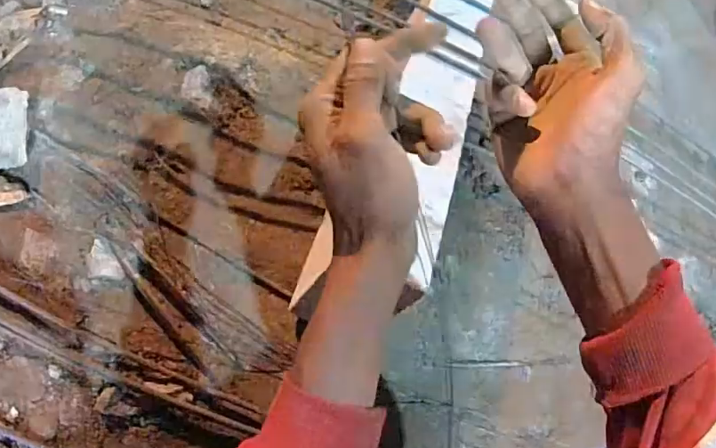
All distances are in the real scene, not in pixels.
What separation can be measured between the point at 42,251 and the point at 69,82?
0.261 meters

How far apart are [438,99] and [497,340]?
14.91 inches

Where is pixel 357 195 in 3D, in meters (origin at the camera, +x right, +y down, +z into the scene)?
(0.000, -0.015, 0.276)

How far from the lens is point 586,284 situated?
0.295 metres

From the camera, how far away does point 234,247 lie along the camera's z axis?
0.732 metres

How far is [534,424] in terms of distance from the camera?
0.787 metres

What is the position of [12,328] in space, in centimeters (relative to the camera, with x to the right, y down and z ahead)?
(-41.0, 12.2, 54.5)

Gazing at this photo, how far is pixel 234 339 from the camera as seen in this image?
2.198 feet

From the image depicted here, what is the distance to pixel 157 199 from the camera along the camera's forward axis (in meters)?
0.704

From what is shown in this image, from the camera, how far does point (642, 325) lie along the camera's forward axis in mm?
271

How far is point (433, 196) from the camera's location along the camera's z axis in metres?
0.609

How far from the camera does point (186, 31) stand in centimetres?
82.2

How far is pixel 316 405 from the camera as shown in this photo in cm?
30.2

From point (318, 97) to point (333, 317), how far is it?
0.123m

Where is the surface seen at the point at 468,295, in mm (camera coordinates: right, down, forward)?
(169, 109, 822)
